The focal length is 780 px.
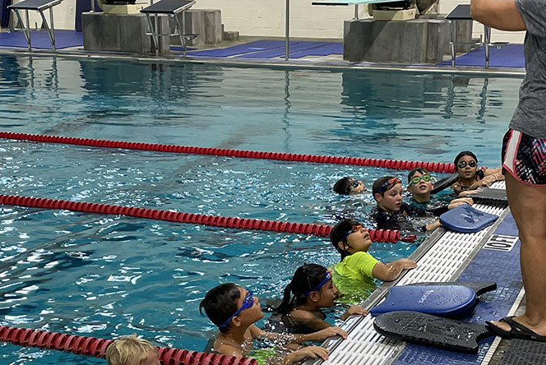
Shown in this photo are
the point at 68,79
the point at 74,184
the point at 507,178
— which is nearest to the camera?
the point at 507,178

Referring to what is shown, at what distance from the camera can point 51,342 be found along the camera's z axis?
3.72 metres

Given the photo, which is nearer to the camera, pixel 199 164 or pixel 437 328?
pixel 437 328

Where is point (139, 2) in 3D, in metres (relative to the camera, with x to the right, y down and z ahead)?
(-3.27, -4.41, 18.90)

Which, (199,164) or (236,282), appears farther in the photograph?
(199,164)

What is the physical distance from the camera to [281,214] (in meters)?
5.87

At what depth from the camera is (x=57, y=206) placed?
597 cm

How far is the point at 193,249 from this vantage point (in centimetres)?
517

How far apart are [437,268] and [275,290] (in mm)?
957

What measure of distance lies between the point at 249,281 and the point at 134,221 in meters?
1.39

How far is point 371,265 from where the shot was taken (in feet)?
13.6

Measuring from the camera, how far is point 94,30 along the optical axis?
51.0ft

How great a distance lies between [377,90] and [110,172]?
5291mm

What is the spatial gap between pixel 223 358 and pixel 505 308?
4.17 feet

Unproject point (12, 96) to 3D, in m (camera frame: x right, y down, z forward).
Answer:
(-3.63, -1.20, 10.81)

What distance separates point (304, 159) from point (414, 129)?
6.24ft

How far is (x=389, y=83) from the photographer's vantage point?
38.9 ft

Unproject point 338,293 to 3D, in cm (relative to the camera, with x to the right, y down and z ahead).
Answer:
(34, 58, 404)

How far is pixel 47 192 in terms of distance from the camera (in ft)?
20.9

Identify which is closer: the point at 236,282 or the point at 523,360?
the point at 523,360

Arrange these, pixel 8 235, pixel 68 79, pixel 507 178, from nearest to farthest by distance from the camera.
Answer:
pixel 507 178 → pixel 8 235 → pixel 68 79

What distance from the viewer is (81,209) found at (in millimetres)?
5917

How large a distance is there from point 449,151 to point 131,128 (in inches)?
139
